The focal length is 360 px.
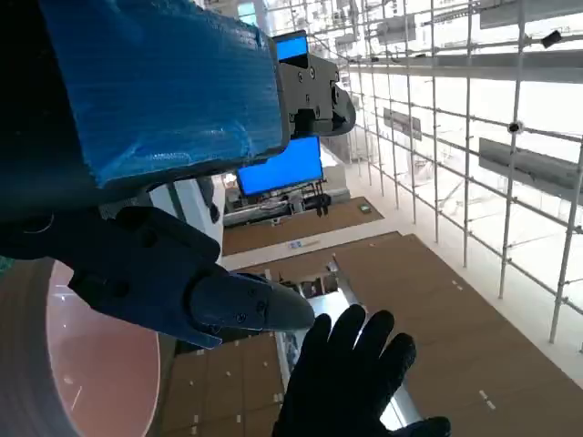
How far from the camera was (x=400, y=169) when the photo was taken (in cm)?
506.3

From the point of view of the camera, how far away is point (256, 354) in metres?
2.752

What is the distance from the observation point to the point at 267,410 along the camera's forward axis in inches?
92.13

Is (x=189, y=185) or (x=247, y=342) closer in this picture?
(x=189, y=185)

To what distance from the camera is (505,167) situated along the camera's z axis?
10.542 ft

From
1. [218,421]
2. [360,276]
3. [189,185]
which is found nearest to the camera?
[189,185]

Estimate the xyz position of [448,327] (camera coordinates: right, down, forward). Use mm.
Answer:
(1263, 851, 2836)

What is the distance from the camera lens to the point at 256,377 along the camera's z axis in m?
2.571

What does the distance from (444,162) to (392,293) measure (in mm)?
1814

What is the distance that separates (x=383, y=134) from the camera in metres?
5.297

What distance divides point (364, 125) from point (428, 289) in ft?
10.000

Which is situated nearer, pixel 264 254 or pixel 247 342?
pixel 247 342

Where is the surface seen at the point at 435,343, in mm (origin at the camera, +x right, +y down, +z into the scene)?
(1114, 942, 2722)

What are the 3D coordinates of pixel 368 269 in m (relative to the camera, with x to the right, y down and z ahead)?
(0.796, 0.492, 3.647)

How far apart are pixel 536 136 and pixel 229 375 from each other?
3055mm

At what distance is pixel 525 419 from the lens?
7.061ft

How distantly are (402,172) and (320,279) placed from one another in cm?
213.2

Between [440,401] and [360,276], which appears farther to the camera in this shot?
[360,276]

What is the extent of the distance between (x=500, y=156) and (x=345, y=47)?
2832 mm

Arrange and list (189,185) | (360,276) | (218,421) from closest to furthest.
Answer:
(189,185)
(218,421)
(360,276)

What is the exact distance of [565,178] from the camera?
8.696 ft

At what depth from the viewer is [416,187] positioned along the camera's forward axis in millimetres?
4711

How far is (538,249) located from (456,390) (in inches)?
60.34
